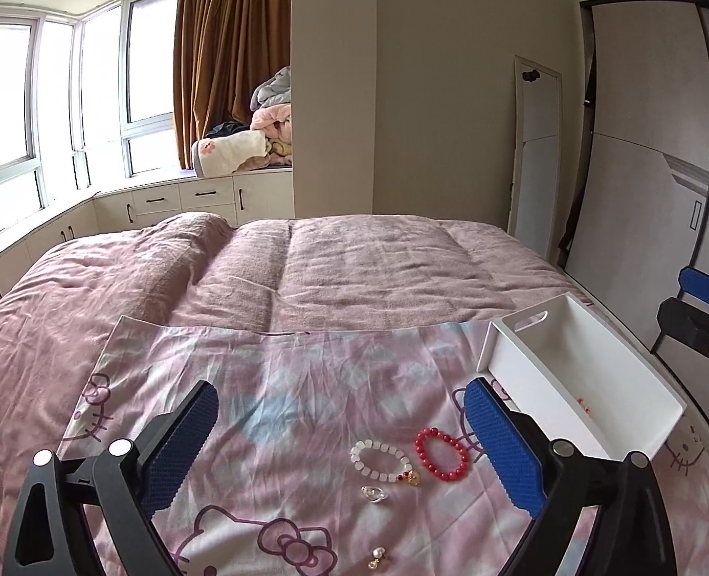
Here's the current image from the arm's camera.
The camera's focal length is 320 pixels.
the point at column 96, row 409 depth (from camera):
285 millimeters
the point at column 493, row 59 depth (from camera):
1247 millimeters
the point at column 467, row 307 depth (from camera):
584 millimeters
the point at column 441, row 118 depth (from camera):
1397 millimeters
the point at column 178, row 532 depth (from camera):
200 millimeters
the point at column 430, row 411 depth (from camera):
385 millimeters
